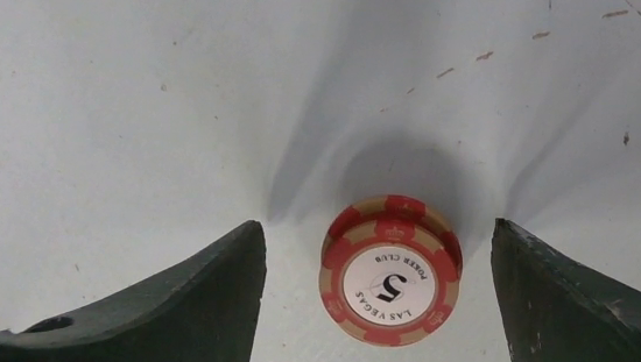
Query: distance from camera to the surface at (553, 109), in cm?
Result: 13 cm.
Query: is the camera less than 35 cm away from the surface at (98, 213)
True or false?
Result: True.
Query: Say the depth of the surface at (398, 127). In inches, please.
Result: 6 in.
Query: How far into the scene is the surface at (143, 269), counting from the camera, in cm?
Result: 17 cm.
